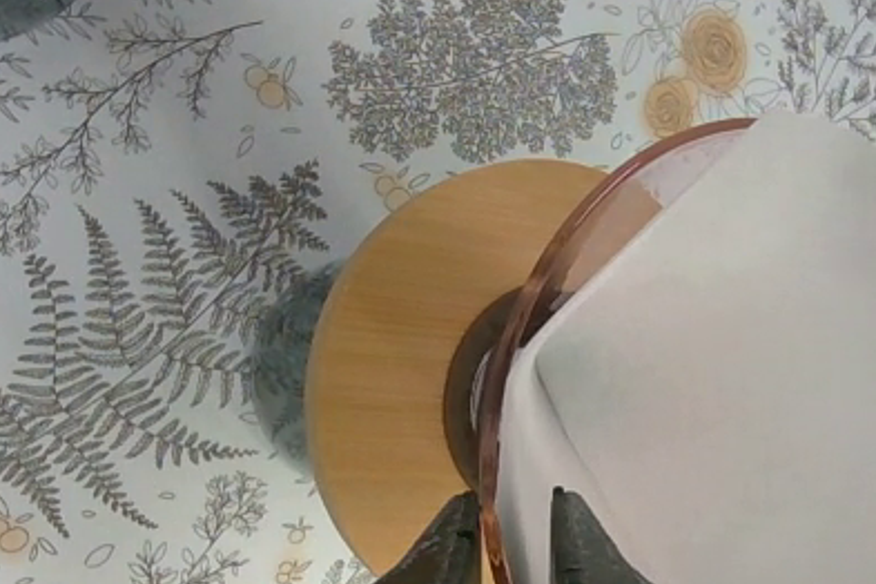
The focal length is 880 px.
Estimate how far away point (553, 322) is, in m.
0.133
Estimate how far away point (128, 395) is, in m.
0.302
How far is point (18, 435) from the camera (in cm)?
28.6
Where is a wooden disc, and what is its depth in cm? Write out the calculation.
Pixel: (462, 244)
Endpoints: (337, 526), (499, 164)
Span in the image = √((499 - 337)² + (526 - 164)²) = 397 px
Physical span ≈ 9.2 cm
Depth = focal length · physical span / span in the image = 880 · 9.2 / 397 = 20.4 cm
